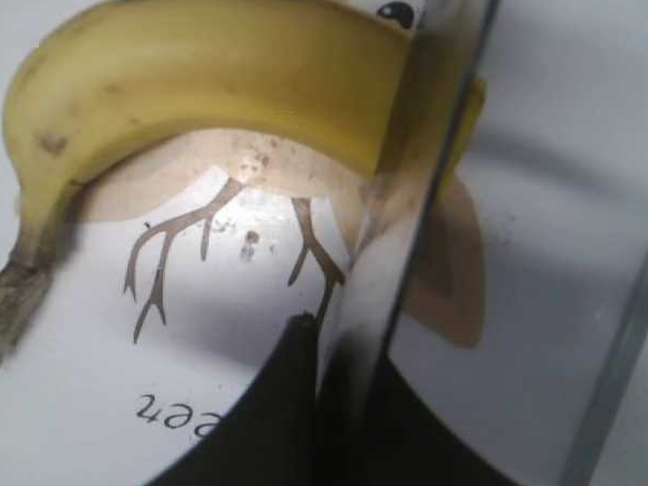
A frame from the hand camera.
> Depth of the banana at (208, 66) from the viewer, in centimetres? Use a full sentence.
In this image, the depth of the banana at (208, 66) is roughly 11.5 cm.
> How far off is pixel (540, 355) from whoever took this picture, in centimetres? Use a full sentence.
Pixel (540, 355) sits 15.7 cm from the camera.
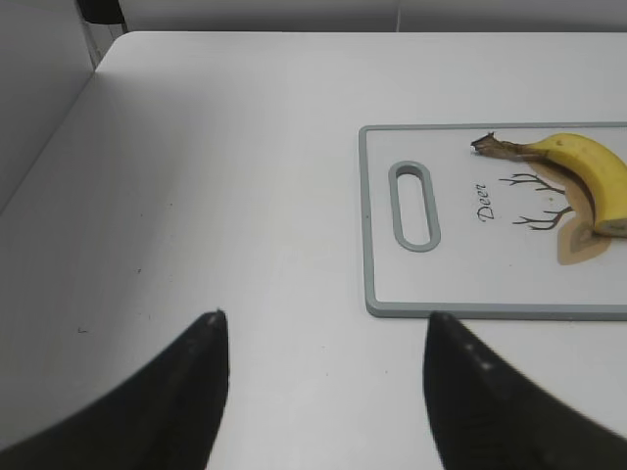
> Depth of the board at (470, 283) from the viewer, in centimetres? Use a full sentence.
In this image, the depth of the board at (470, 283) is roughly 38.9 cm.
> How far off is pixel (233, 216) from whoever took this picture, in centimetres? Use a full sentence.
Pixel (233, 216) sits 45.0 cm from the camera.
